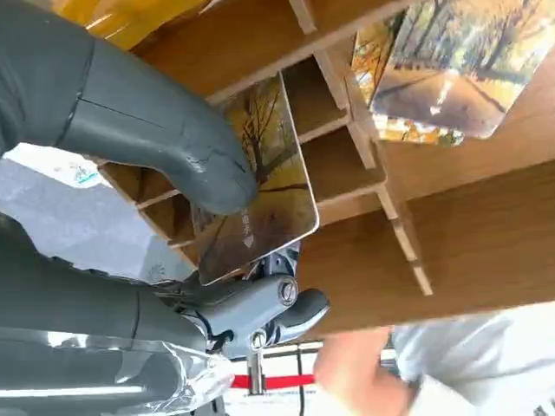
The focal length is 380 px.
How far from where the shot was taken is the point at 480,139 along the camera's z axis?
18.3cm

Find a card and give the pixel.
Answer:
(264,185)

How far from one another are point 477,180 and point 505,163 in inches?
0.57

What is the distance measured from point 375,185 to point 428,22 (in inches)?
2.61

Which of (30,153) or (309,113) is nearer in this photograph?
(309,113)

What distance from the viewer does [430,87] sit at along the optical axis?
166mm

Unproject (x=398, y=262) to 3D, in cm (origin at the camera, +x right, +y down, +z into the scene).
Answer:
(6.3, 2.9, 20.2)

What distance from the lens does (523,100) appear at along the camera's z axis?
0.17 metres

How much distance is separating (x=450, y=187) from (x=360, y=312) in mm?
81

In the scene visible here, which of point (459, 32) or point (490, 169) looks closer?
point (459, 32)

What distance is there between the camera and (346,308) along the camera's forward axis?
20.7 cm

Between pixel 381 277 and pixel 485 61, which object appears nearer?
pixel 485 61

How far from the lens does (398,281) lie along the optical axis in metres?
0.20

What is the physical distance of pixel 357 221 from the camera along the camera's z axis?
8.91 inches

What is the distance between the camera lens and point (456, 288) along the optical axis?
182 mm

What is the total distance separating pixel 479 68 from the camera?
0.16 metres

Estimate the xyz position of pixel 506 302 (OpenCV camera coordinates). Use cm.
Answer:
(9.8, 4.1, 16.9)

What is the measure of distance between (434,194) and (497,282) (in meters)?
0.06

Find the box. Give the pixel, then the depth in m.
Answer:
[488,235], 0.185 m
